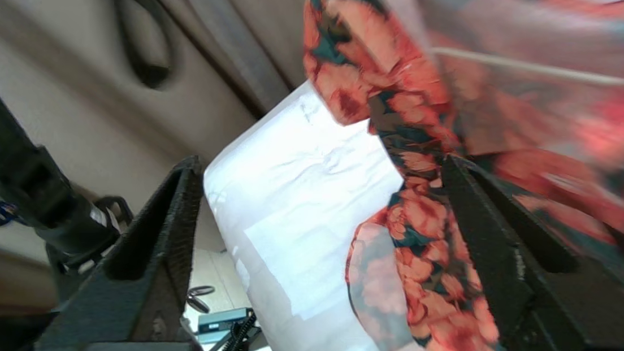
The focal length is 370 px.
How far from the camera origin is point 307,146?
2.755ft

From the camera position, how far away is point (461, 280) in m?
0.583

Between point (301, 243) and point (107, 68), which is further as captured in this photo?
point (107, 68)

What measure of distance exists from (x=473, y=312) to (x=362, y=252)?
0.211m

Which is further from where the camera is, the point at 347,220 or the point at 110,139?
the point at 110,139

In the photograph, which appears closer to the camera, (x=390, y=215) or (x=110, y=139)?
(x=390, y=215)

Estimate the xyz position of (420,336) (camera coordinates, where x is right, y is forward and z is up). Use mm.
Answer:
(174, 590, -260)

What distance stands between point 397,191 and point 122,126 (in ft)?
2.717

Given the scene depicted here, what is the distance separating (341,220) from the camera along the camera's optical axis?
735 millimetres

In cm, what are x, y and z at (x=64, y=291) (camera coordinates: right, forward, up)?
(-39.8, 56.0, -18.7)

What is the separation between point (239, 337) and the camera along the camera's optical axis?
1.084 metres

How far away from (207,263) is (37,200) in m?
1.139

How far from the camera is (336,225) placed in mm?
734

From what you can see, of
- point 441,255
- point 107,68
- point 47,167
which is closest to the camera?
point 47,167

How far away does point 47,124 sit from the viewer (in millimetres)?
890

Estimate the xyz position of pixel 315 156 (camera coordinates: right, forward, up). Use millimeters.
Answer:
(6, 819, 44)

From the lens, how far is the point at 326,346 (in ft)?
2.120

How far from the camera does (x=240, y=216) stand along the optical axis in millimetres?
842

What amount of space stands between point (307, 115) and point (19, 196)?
589mm

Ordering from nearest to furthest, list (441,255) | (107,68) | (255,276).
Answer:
(441,255), (255,276), (107,68)

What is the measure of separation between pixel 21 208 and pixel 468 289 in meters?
0.646

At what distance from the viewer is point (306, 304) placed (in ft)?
2.272

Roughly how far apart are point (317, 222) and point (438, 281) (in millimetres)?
258
